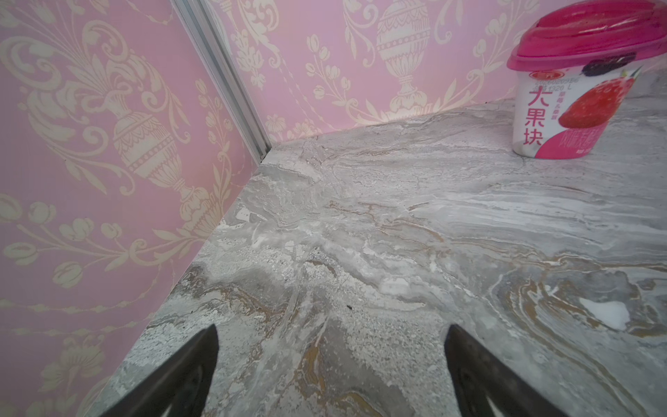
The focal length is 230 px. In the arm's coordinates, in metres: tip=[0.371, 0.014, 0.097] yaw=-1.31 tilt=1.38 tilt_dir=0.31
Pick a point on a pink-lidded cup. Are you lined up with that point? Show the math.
Pink-lidded cup: at (577, 58)
Spot straight below the gripper: (364, 404)
Error right in the image ≈ 0.205 m
Error up in the image ≈ 0.160 m
Image right, in the arm's axes = (cos(yaw), sin(yaw)) = (cos(-1.31), sin(-1.31)) = (0.258, -0.966)
Image up, in the arm's axes = (-sin(yaw), cos(yaw)) = (0.966, 0.258)
Move = error right × image right + error up × image up = 0.205 × (0.258, -0.966) + 0.160 × (0.966, 0.258) = (0.207, -0.157) m
Target = tip + move = (0.371, 0.014) + (0.207, -0.157) = (0.578, -0.143) m
Length of the move = √(0.207² + (-0.157)²) = 0.260 m
Lined up (within 0.02 m)? 0.260 ≥ 0.02, so no
